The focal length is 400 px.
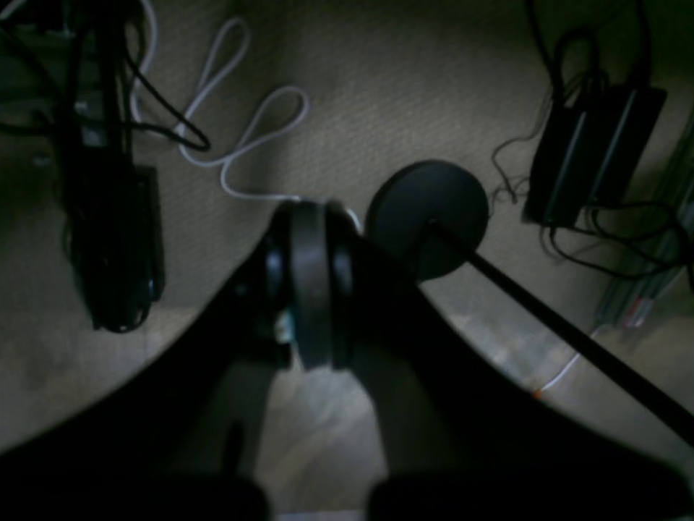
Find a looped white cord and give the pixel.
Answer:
(243, 149)

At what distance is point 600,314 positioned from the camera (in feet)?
2.946

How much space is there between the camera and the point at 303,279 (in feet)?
0.288

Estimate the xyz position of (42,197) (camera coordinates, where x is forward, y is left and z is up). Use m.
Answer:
(0.530, 0.429, 0.089)

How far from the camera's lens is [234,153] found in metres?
0.560

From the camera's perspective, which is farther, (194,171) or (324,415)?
(324,415)

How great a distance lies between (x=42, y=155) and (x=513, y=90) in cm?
69.1

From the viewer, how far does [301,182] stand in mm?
602

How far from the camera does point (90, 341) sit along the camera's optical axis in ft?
2.093

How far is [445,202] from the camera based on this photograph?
0.663m

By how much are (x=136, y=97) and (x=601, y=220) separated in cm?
82.1

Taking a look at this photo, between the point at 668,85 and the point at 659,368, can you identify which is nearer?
the point at 668,85

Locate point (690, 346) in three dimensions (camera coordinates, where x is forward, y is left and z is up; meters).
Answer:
(0.973, -0.805, -0.204)

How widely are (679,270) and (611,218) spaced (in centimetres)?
20.0

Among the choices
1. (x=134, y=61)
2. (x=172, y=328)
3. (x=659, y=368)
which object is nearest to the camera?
(x=134, y=61)

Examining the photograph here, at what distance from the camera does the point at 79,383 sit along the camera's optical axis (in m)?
0.665

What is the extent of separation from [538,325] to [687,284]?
33.2cm

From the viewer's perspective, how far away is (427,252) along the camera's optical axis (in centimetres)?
69.6
